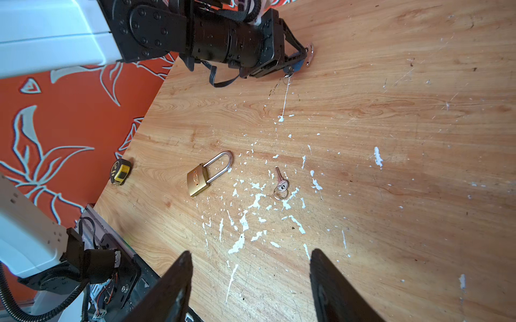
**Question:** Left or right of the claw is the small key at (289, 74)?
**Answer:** Right

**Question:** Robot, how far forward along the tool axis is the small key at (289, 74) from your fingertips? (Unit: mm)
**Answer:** 327 millimeters

